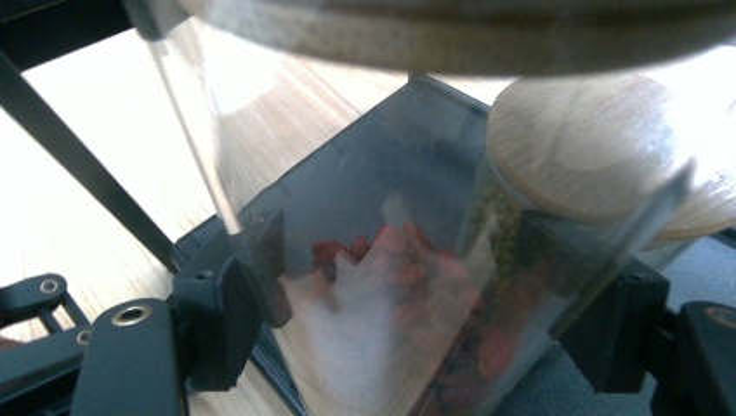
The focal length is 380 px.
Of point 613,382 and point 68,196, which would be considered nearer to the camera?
point 613,382

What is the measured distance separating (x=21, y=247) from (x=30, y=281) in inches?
4.64

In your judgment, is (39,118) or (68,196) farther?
(68,196)

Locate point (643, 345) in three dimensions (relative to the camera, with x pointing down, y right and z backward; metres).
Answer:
(0.026, 0.052, -0.071)

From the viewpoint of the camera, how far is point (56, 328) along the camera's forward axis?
5.32 inches

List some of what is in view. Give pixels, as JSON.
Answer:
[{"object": "lid", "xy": [485, 33]}]

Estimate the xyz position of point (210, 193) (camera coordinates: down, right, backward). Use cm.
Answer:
(-0.9, -9.5, -22.8)

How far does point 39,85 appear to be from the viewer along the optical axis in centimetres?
32.2

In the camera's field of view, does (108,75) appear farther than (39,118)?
Yes

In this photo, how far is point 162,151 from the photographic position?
0.26 m

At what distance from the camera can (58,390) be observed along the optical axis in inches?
4.91

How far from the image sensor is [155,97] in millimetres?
301

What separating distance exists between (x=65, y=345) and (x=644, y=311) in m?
0.17

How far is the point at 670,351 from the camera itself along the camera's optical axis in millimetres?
65

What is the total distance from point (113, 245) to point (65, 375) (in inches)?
4.12

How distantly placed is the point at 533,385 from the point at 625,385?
0.271 ft

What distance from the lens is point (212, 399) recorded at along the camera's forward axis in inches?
6.37

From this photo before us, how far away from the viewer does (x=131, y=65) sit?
335 mm
